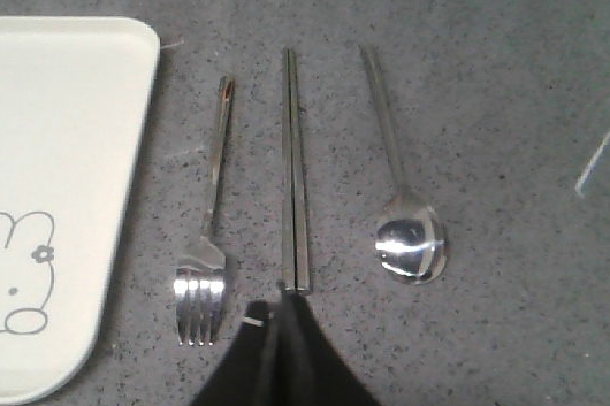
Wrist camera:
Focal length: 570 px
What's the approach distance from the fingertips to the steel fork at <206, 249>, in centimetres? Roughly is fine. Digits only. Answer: 17
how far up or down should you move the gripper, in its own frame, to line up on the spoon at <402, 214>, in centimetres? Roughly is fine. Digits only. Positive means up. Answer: -5
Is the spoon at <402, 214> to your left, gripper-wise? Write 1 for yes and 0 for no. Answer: 0
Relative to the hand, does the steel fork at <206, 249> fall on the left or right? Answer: left
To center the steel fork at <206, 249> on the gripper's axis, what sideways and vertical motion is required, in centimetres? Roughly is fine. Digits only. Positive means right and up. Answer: [-4, -6]
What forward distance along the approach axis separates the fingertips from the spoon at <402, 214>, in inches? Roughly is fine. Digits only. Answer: 7
